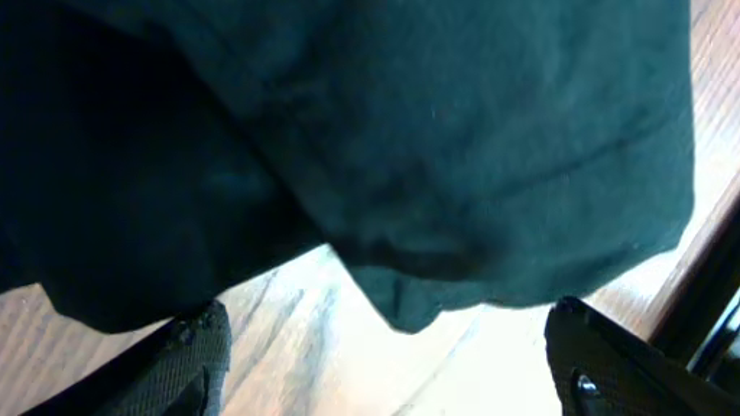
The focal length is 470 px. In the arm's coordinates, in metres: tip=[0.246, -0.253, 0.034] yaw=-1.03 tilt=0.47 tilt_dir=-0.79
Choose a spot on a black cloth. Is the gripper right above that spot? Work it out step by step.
Black cloth: pixel (431, 41)
Where the gripper would land: (358, 284)
Offset right in the image ≈ 0.003 m
Offset up in the image ≈ 0.056 m
Image right, in the arm's axes = (cos(yaw), sin(yaw)) = (cos(-1.03), sin(-1.03)) = (0.515, -0.857)
Image up, in the arm's axes = (-sin(yaw), cos(yaw)) = (0.857, 0.515)
Move = offset right × image right + offset up × image up = 0.003 × (0.515, -0.857) + 0.056 × (0.857, 0.515) = (0.050, 0.026) m
Goal = tip + move = (0.246, -0.253) + (0.050, 0.026) = (0.296, -0.227) m
Length of the move = √(0.050² + 0.026²) = 0.056 m
Lined up (within 0.02 m)? 0.056 ≥ 0.02, so no
